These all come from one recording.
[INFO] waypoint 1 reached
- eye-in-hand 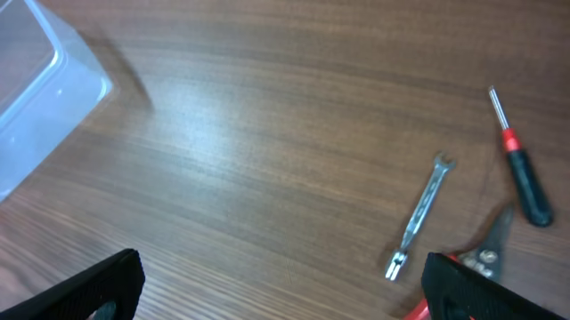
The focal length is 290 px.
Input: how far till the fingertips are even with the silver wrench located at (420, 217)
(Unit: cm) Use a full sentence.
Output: Moving straight along its axis, the tool tip reaches the level of the silver wrench located at (420, 217) after 18 centimeters.
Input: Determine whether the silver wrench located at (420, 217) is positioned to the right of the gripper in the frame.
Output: yes
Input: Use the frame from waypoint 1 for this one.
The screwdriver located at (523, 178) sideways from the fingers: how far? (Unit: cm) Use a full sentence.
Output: The sideways correction needed to align the end effector with the screwdriver located at (523, 178) is 24 centimeters right.
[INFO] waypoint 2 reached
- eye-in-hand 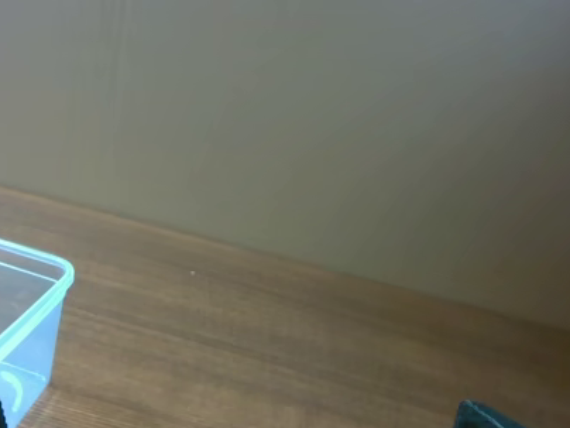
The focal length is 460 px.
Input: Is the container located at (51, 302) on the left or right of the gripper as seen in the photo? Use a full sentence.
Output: With the gripper as reference, the container located at (51, 302) sits to the left.
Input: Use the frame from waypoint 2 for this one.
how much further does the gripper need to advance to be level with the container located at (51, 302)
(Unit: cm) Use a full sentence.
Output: Along the tool axis, the container located at (51, 302) sits beyond the tool tip by 16 centimeters.
